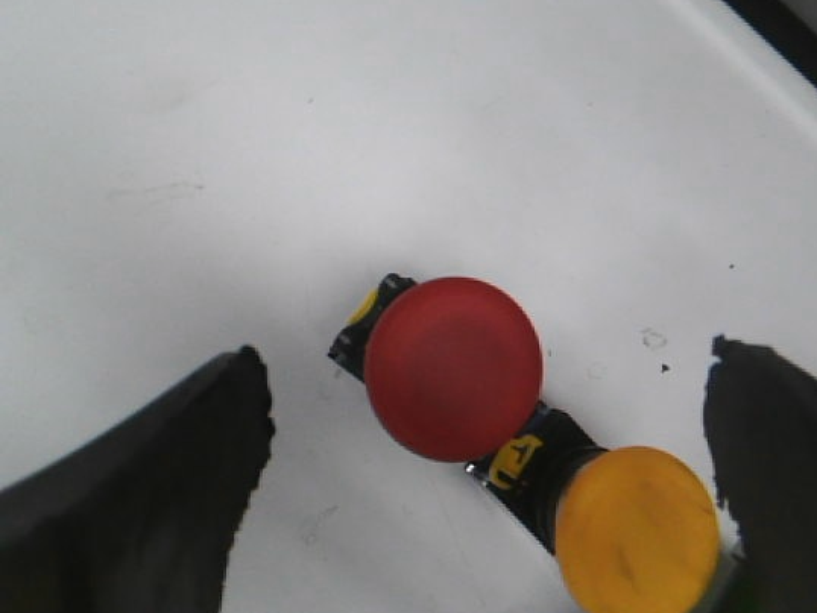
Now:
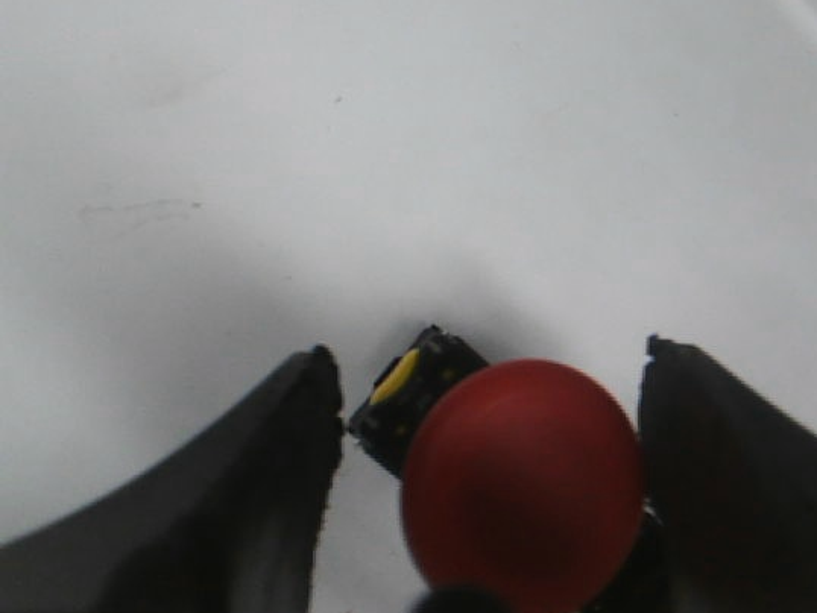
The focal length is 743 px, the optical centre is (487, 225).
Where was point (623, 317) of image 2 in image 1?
[551, 268]
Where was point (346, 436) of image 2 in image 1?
[328, 366]
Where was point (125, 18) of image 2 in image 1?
[138, 42]
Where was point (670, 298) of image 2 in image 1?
[590, 251]
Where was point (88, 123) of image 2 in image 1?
[113, 125]
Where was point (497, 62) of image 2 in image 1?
[439, 65]
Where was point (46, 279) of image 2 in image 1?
[85, 248]
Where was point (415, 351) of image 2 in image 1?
[376, 288]
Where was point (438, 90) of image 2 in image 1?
[391, 89]
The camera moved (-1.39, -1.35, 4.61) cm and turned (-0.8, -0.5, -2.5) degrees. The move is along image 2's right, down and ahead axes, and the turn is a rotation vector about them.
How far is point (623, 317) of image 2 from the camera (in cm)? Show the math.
Same point in image 1: (551, 268)
Lens distortion: small
Without the rotation = (551, 268) rotated by (0.8, 0.5, 2.5) degrees = (556, 261)
Shift in x = 556 − 623 = -67 px
Pixels from centre = 556 − 487 = 69 px
Depth = (focal length × move right − pixels from centre × move ahead) ÷ shift = (743 × (-1.39) − 69 × 4.61) ÷ (-67) = (-1032.77 − 318.09) ÷ (-67) = -1350.86 ÷ (-67) = 20.2 cm
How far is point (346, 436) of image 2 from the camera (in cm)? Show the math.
Same point in image 1: (328, 366)
Lens distortion: small
Without the rotation = (328, 366) rotated by (0.8, 0.5, 2.5) degrees = (329, 348)
Shift in y = 348 − 436 = -88 px
Pixels from centre = 348 − 225 = 123 px
Depth = (focal length × move down − pixels from centre × move ahead) ÷ shift = (743 × (-1.35) − 123 × 4.61) ÷ (-88) = (-1003.05 − 567.03) ÷ (-88) = -1570.08 ÷ (-88) = 17.8 cm
